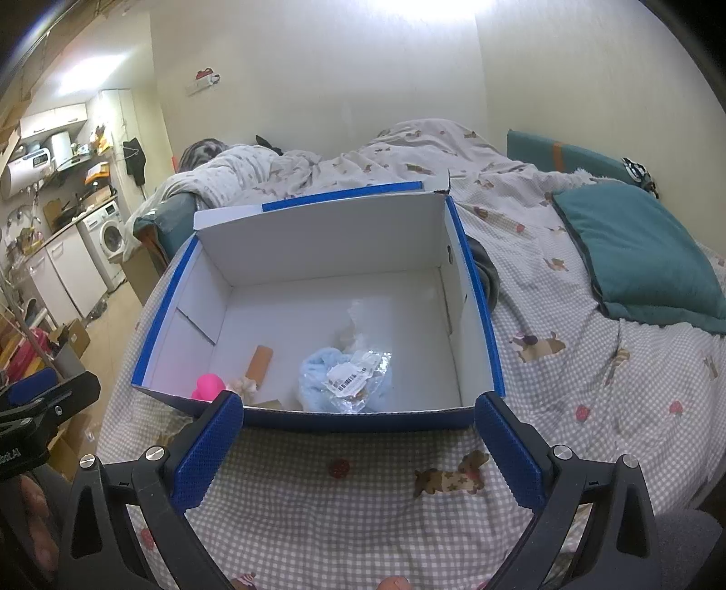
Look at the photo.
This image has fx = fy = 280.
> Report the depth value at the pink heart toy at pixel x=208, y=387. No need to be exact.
254 mm
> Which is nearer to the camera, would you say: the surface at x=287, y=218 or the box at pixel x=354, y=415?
the box at pixel x=354, y=415
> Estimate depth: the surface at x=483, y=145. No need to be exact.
1055 mm
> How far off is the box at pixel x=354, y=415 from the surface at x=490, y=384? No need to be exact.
97 mm
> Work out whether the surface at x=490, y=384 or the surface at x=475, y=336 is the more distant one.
the surface at x=475, y=336
